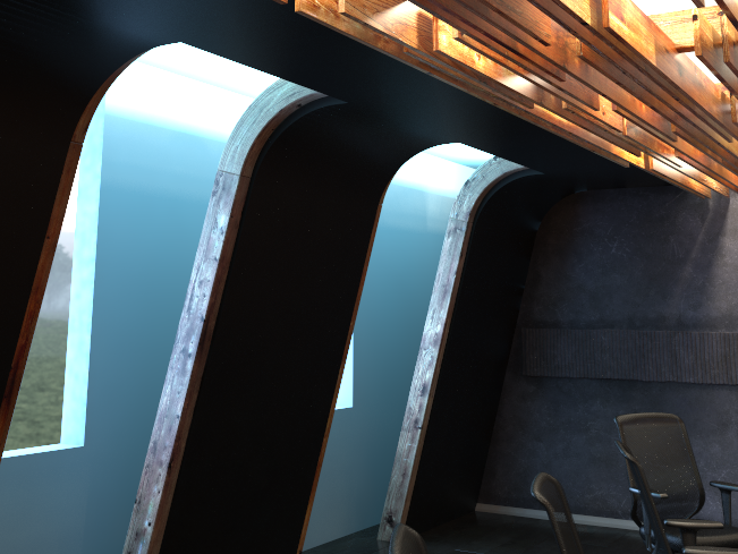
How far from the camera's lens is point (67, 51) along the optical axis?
4168 millimetres

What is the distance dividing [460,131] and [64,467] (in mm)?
3205

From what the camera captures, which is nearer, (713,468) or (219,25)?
(219,25)

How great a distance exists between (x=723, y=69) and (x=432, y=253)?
6.44 metres

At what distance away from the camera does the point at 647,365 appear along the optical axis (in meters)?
9.55

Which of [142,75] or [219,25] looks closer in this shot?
[219,25]

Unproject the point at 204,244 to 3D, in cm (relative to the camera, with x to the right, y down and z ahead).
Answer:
(-97, -19, 589)

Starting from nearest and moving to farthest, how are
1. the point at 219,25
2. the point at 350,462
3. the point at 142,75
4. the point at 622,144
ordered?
the point at 219,25 < the point at 622,144 < the point at 142,75 < the point at 350,462

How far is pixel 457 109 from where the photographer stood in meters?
5.75

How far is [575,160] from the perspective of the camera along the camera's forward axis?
7700mm

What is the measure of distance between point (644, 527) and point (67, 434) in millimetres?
3632

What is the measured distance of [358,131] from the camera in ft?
20.6

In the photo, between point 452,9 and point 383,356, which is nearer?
point 452,9

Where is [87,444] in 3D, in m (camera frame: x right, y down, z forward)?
(-1.74, 1.02, 6.40)

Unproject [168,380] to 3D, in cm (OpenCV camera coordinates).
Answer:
(-117, 59, 598)

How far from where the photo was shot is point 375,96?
541cm

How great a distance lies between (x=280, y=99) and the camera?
5.67 meters

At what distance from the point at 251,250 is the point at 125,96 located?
5.01 feet

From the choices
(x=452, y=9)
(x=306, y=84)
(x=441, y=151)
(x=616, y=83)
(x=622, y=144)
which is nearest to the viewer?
(x=452, y=9)

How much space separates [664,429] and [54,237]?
14.4ft

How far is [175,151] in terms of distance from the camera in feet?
23.2

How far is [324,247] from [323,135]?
927 mm

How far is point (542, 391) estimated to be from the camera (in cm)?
1006
